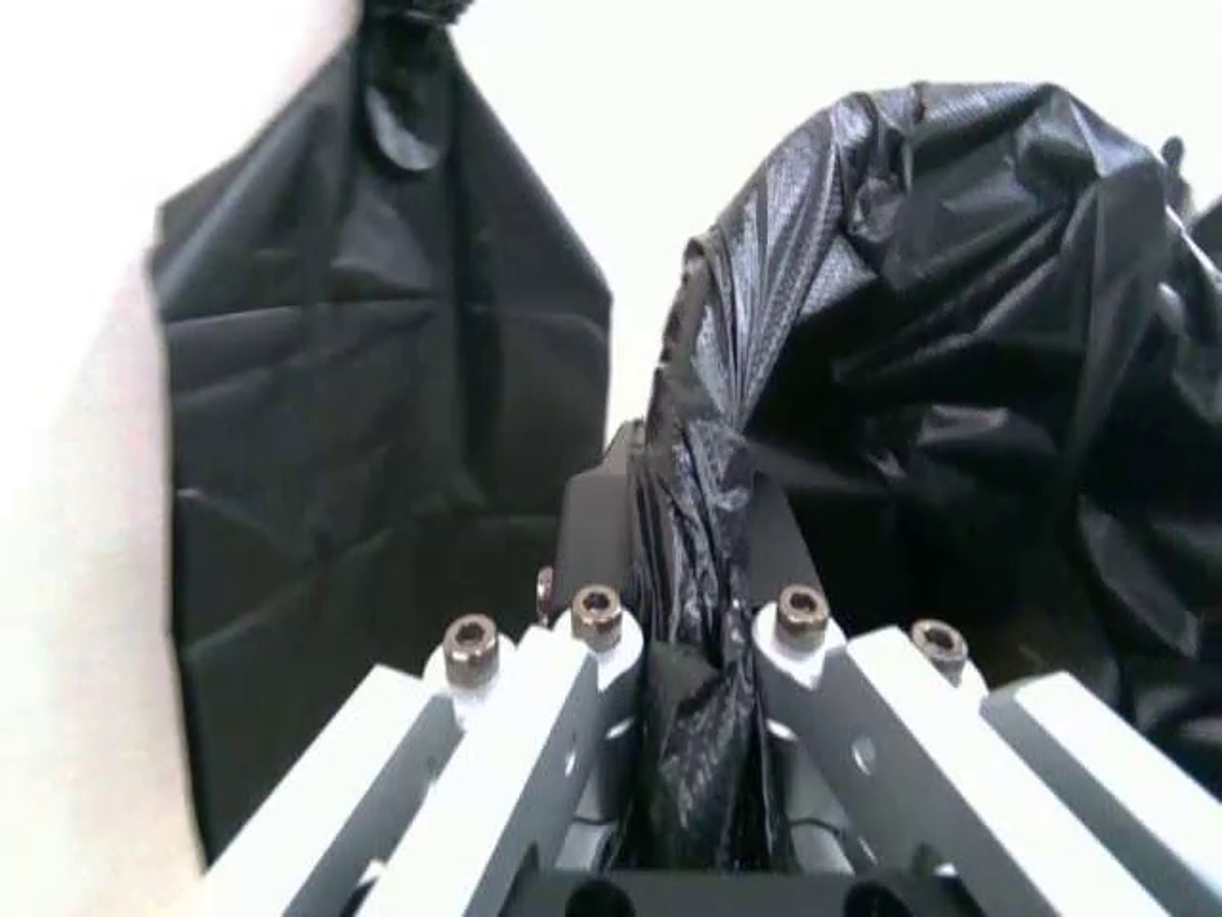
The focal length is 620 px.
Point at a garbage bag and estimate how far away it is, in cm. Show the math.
Pixel: (388, 306)
Endpoints: (173, 435), (603, 413)
Size in the image = sqrt((603 - 173)^2 + (435 - 413)^2) = 431 px
True size: about 27.0 cm
Depth = focal length * true size / size in the image = 620 * 27.0 / 431 = 38.8 cm
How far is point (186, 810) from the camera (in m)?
0.370
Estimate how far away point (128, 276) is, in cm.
30.2
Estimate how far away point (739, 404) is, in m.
0.113
